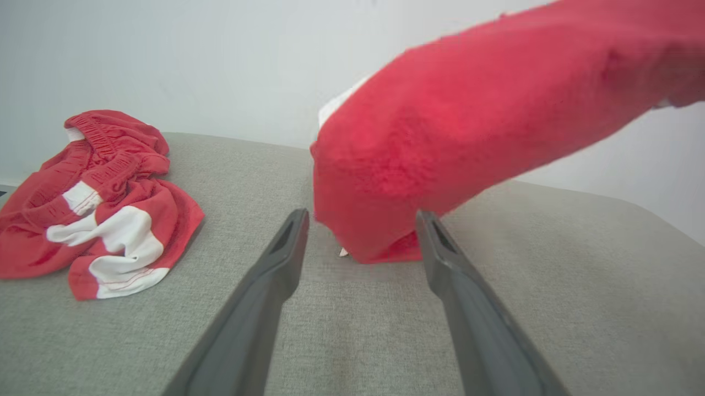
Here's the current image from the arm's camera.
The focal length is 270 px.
the point at [125, 355] range from camera: 6.1 inches.
the point at [231, 173] range from camera: 13.0 inches.
the point at [92, 252] range from camera: 7.3 inches.
the point at [113, 319] range from camera: 6.7 inches.
the point at [529, 43] range from camera: 4.3 inches.
the point at [502, 55] range from camera: 4.5 inches.
est. distance the point at [113, 319] to the point at [231, 173]: 7.9 inches.
